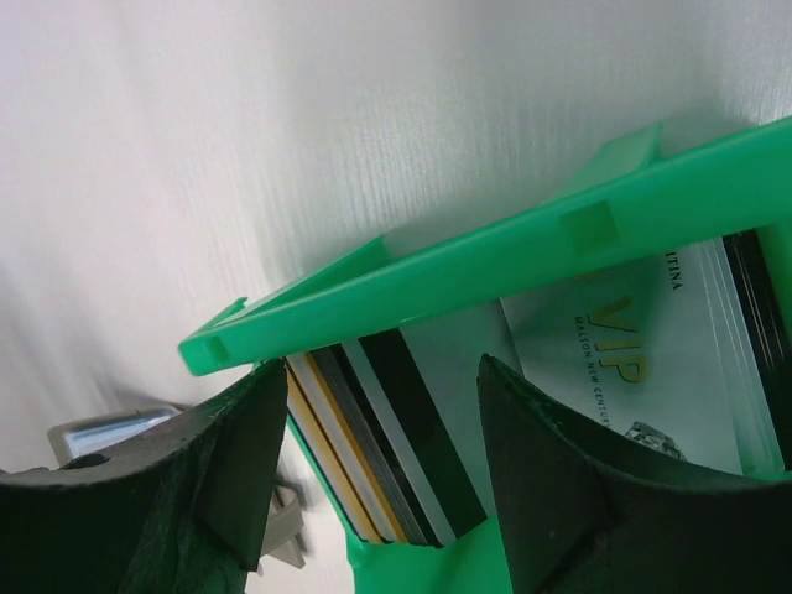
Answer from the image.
1. Hey, can you tell me whether the credit cards @ (408, 427) is closer to the camera or farther from it than the green tray @ (495, 265)?
farther
2. To line up with the green tray @ (495, 265), does the gripper go right or left?
right
3. To land on the credit cards @ (408, 427), should the green tray @ (495, 265) move up or down on screen?
down
